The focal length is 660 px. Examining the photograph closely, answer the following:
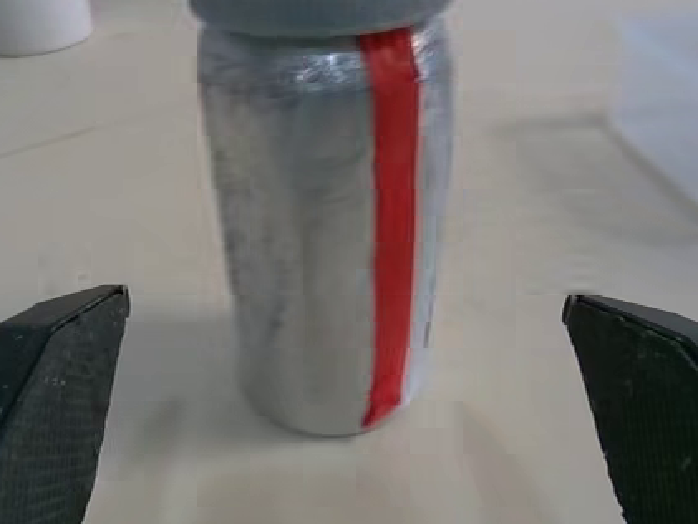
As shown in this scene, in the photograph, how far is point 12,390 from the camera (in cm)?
6.5

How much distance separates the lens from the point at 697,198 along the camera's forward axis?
9.40 inches

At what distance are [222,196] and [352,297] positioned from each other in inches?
1.36

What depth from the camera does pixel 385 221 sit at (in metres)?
0.128

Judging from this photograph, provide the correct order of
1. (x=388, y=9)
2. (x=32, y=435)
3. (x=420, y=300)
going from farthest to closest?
(x=420, y=300) > (x=388, y=9) > (x=32, y=435)

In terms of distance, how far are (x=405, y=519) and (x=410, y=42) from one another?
95mm

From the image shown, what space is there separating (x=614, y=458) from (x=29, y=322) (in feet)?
0.256

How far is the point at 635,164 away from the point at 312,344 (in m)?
0.175

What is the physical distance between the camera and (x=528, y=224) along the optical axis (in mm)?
229

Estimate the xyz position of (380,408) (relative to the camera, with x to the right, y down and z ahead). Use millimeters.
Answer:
(7, 35, 156)

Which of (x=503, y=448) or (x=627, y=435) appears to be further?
(x=503, y=448)

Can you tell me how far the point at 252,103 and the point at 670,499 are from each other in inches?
3.45

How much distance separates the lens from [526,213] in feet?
0.772

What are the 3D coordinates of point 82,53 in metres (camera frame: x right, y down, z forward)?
(-0.167, -0.131, 0.399)

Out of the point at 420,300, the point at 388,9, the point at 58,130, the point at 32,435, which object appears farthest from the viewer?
the point at 58,130

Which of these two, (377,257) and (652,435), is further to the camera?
(377,257)

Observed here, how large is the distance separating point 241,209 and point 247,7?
41 mm

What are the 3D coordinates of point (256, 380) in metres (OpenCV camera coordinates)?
(-0.023, 0.029, 0.158)

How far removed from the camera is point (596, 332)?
9.7 cm

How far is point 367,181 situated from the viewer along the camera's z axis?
4.83 inches

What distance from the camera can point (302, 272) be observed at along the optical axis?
0.134 metres

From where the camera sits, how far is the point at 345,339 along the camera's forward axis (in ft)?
0.466

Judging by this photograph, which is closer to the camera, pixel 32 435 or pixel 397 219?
pixel 32 435
